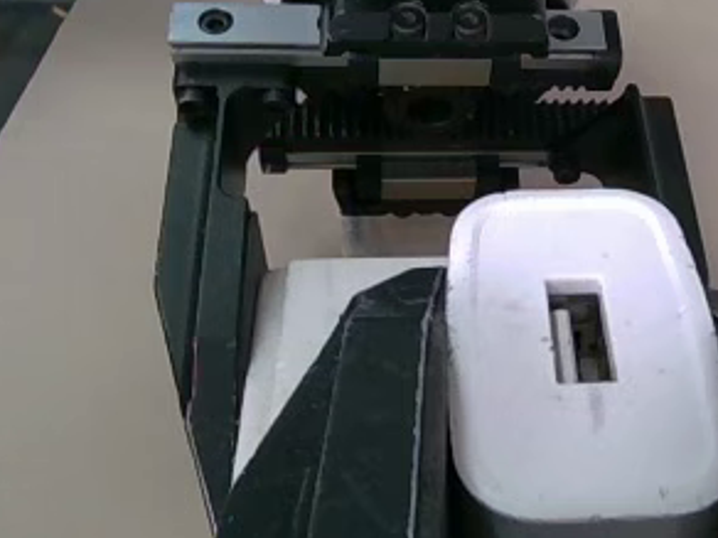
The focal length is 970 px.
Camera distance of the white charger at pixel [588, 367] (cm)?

around 8.1 centimeters

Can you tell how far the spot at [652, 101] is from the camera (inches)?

around 6.4 inches

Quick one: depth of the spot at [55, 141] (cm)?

around 25.9 centimeters

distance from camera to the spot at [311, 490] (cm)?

around 6.5 centimeters

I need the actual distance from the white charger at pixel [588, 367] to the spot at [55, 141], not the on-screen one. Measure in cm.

around 20.7 centimeters

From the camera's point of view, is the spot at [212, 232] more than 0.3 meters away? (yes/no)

no

